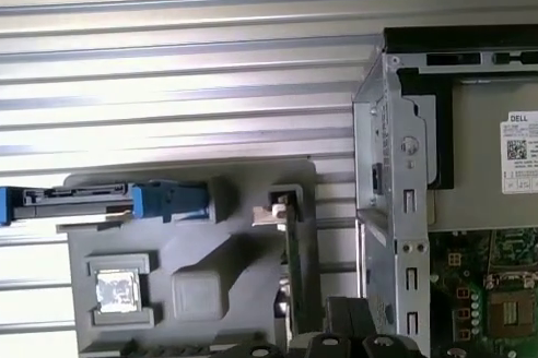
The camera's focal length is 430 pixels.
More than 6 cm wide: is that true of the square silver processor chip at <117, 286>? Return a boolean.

False

